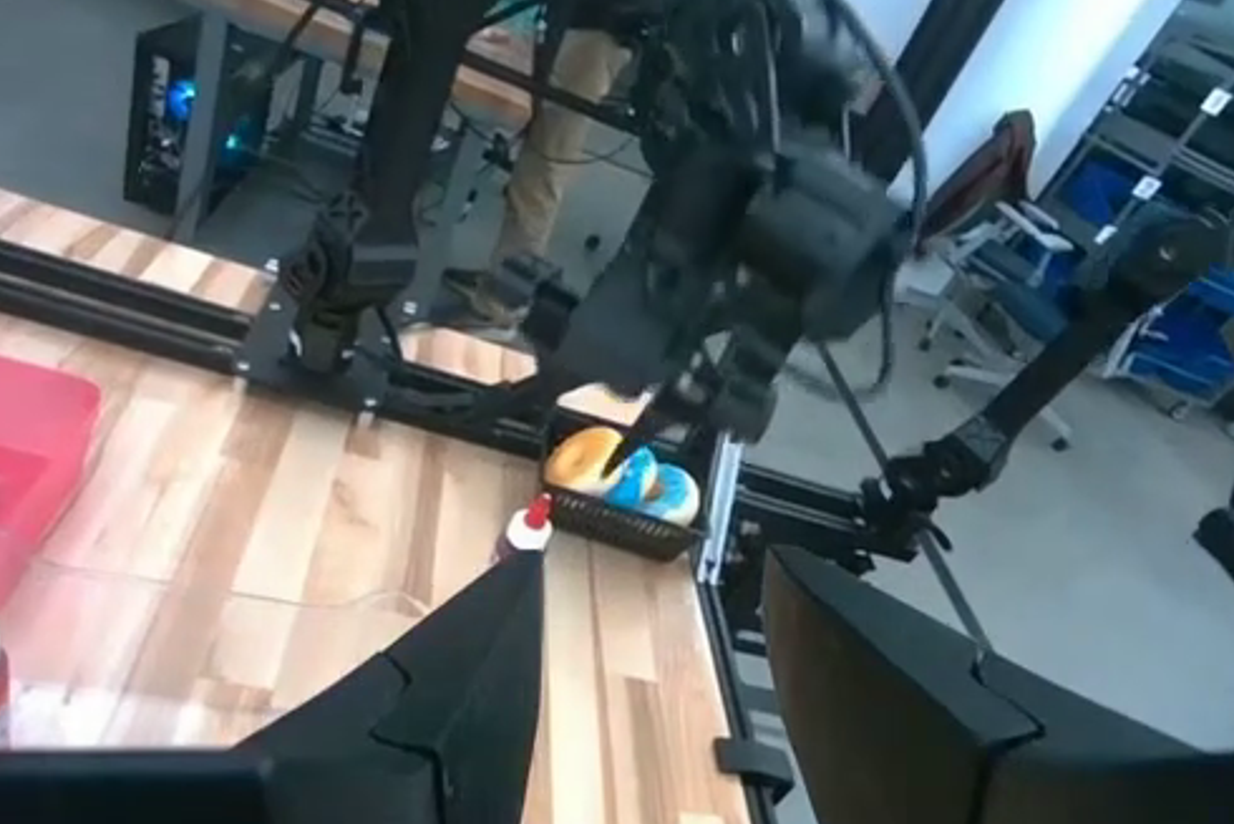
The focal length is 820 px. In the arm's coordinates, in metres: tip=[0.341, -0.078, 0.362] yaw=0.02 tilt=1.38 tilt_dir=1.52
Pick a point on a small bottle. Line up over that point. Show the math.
Small bottle: at (527, 522)
Going straight down, the gripper lands: below the image
Offset right in the image ≈ 0.044 m
Offset up in the image ≈ 0.354 m
Image right, in the arm's axes = (cos(yaw), sin(yaw)) = (cos(0.02), sin(0.02)) = (1.000, 0.020)
Image up, in the arm's axes = (-sin(yaw), cos(yaw)) = (-0.020, 1.000)
Move = offset right * image right + offset up * image up = 0.044 * (1.000, 0.020) + 0.354 * (-0.020, 1.000) = (0.037, 0.355) m
Target = tip + move = (0.341, -0.078) + (0.037, 0.355) = (0.378, 0.277) m
Distance to move = sqrt(0.037^2 + 0.355^2) = 0.357 m
Lined up before the move (within 0.02 m)? 0.357 >= 0.02, so no
